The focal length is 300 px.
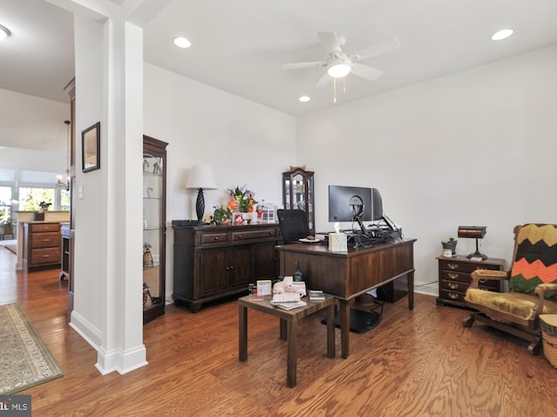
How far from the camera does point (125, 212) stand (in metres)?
2.08

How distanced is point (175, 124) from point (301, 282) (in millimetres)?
2673

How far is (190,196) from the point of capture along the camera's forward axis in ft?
12.9

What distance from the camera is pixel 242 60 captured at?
350 centimetres

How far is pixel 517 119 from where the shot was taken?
11.3 feet

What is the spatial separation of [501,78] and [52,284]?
21.8ft

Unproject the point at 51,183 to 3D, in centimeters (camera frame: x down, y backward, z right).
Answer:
(-99, -1175, -900)

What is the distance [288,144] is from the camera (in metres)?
5.45

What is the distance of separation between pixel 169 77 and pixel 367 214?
2.95 m

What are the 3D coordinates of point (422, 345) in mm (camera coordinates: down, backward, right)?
(1155, -2516, 1212)

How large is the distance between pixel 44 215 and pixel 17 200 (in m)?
7.21

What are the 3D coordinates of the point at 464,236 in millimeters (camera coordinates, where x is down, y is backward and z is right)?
(326, -3478, 2167)

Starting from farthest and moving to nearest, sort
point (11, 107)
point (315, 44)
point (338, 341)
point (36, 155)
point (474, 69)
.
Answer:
point (36, 155)
point (11, 107)
point (474, 69)
point (315, 44)
point (338, 341)

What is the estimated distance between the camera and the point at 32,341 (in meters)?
2.52

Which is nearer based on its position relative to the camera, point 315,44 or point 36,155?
point 315,44

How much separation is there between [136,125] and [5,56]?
9.58 ft

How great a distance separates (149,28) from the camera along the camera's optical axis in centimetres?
288

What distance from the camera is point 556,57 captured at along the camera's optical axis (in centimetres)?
323

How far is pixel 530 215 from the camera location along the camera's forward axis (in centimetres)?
336

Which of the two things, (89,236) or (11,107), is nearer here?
(89,236)

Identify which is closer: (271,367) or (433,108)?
(271,367)

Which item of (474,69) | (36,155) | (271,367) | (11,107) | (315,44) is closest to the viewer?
(271,367)

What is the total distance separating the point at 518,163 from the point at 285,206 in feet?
10.5
